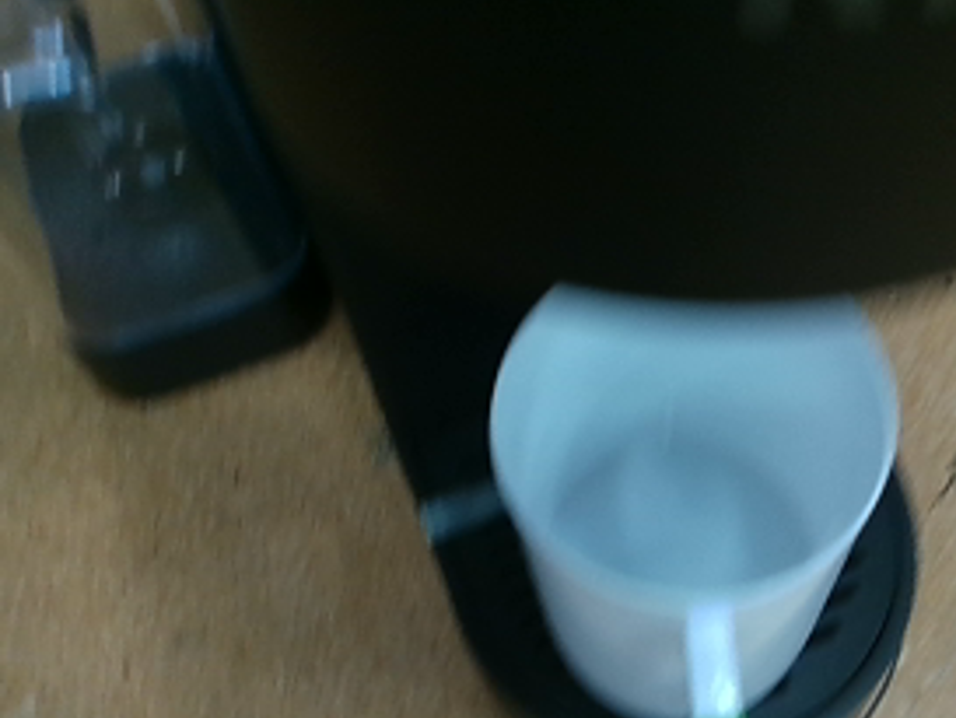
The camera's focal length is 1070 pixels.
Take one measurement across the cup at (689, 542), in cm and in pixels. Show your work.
Actual size ≈ 5.8 cm
Endpoints: (521, 536), (850, 549)
Size in the image = √((850 - 521)² + (549 - 536)²) = 329 px
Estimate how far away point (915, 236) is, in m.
0.091
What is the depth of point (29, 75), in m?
0.197
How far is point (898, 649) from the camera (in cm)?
25.7
